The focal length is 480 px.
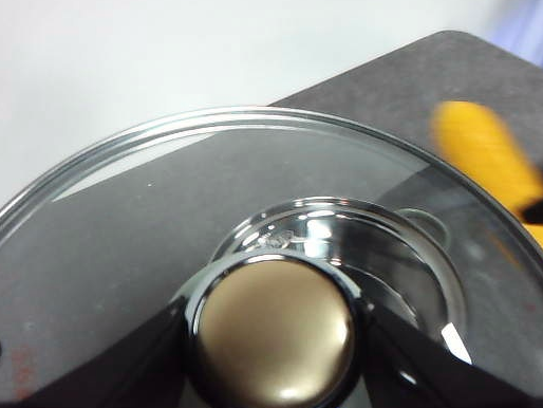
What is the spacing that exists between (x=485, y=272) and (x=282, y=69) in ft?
2.095

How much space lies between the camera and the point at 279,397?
0.316 feet

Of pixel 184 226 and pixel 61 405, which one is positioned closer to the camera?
pixel 61 405

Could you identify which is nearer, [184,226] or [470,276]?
[470,276]

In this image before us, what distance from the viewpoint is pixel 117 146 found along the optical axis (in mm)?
211

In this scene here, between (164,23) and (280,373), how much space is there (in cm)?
66.2

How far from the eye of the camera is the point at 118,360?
0.304ft

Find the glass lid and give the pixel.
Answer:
(87,245)

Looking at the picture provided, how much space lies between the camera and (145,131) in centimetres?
21.5

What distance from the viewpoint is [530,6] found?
3.908ft

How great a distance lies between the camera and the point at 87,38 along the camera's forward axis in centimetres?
62.5

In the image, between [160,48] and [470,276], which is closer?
[470,276]

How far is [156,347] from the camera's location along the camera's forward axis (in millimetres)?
99

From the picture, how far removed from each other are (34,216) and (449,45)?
995mm

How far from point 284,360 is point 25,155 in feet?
2.200

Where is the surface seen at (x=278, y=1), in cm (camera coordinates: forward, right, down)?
(76.6, 1.1, -32.0)

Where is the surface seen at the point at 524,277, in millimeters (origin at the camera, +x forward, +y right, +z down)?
(190, 100, 29)

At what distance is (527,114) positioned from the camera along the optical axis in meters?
0.825
